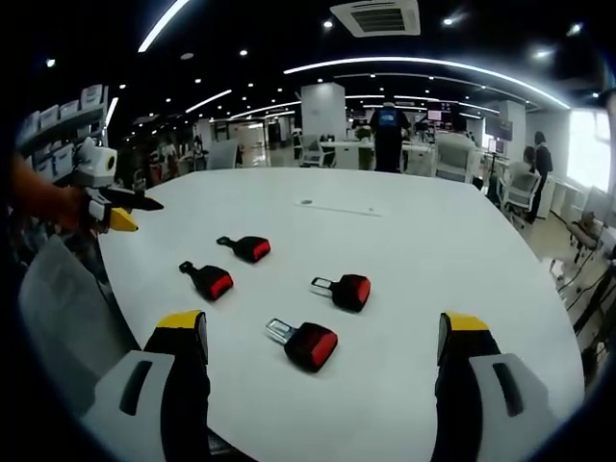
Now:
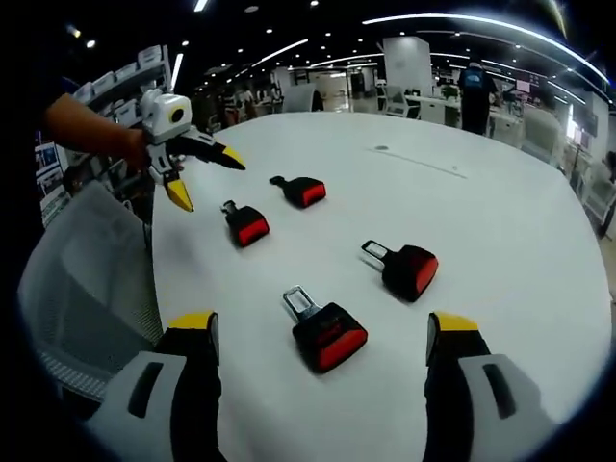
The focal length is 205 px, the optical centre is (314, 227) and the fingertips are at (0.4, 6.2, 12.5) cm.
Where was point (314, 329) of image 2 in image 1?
[301, 340]
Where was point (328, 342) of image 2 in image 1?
[313, 347]
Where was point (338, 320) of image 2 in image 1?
[316, 331]
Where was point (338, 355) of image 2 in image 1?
[324, 355]
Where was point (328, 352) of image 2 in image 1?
[316, 354]
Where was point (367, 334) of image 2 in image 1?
[337, 337]
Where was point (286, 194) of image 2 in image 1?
[236, 252]
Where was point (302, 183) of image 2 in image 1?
[250, 241]
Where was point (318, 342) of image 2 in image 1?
[307, 348]
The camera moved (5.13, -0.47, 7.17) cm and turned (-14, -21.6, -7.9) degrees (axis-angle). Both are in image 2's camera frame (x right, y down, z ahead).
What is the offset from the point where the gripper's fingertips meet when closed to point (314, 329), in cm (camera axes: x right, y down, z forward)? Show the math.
Same point in image 1: (301, 340)
Lens distortion: too large to triangulate
Estimated depth ≈ 14.9 cm
Right of the camera ≈ 0.0 cm
Down from the camera ≈ 8.1 cm
Offset = (right, down, depth) − fingertips = (0.0, 8.1, 14.9) − (0.4, 6.2, 12.5) = (-0.4, 1.9, 2.4) cm
If I closed now, would that point be between the fingertips? no
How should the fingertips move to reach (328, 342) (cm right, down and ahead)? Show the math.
Same point in image 1: (313, 347)
Lens distortion: too large to triangulate
Estimated depth ≈ 13.8 cm
Right of the camera ≈ 1.1 cm
Down from the camera ≈ 8.7 cm
Offset = (right, down, depth) − fingertips = (1.1, 8.7, 13.8) − (0.4, 6.2, 12.5) = (0.7, 2.5, 1.3) cm
If I closed now, would that point be between the fingertips? no
